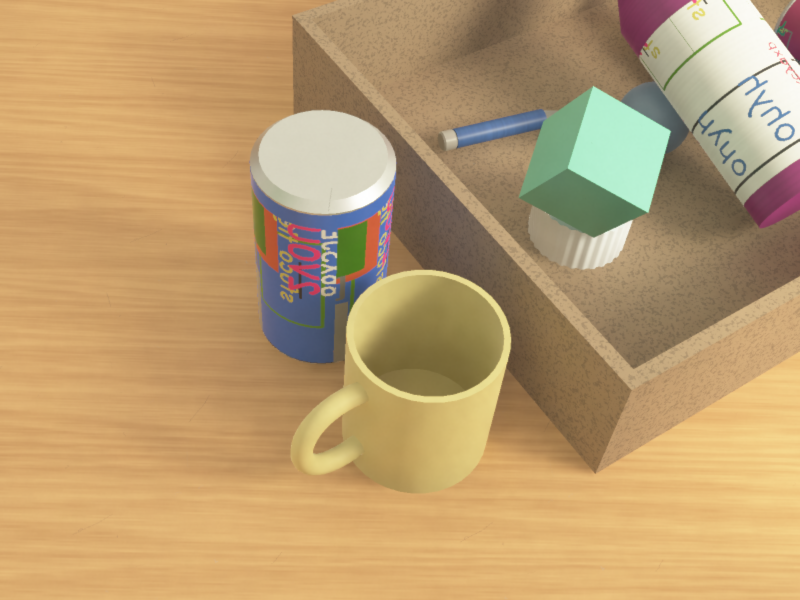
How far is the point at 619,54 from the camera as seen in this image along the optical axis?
0.722 m

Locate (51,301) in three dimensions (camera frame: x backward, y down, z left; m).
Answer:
(-0.563, 0.001, 0.186)

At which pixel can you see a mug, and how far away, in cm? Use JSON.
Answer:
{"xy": [415, 356], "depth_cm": 53.8}

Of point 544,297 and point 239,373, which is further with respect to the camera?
point 239,373

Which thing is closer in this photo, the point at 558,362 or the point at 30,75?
the point at 558,362

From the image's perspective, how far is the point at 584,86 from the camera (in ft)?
2.292

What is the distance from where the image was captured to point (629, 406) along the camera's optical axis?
18.73 inches

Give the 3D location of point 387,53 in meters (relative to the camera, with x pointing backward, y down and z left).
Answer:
(-0.665, -0.156, 0.008)

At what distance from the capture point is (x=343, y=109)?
60.0 centimetres

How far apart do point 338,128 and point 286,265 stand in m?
0.067

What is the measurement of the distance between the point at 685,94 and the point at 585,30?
0.167m

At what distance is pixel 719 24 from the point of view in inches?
22.63

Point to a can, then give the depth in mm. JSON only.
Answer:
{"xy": [318, 227], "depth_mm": 462}

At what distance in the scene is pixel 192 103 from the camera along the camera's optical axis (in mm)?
667

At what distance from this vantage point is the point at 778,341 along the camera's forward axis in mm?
539

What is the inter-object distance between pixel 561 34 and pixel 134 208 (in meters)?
0.321

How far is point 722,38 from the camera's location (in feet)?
1.880

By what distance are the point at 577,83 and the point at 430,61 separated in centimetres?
9.9

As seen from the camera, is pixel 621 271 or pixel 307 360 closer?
pixel 307 360
